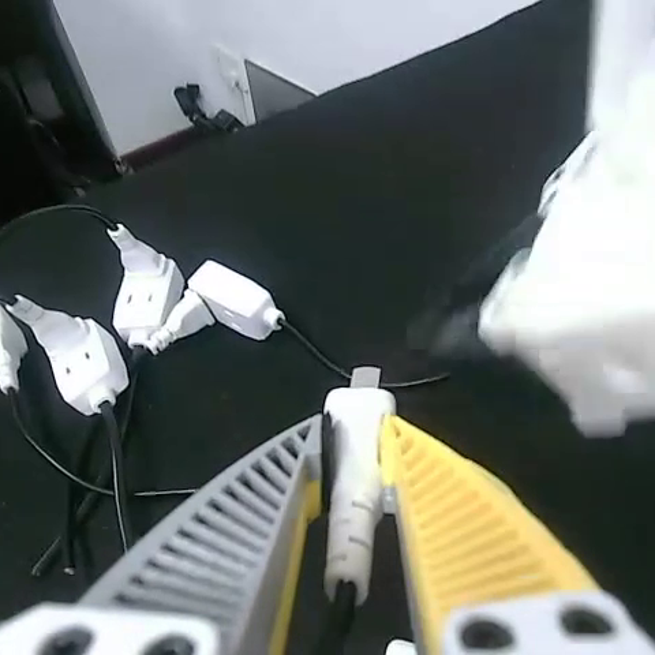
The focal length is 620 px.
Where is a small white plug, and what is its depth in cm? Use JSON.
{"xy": [238, 300], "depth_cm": 34.1}
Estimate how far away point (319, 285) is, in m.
0.378
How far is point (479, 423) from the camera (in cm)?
30.4
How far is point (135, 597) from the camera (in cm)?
7.8
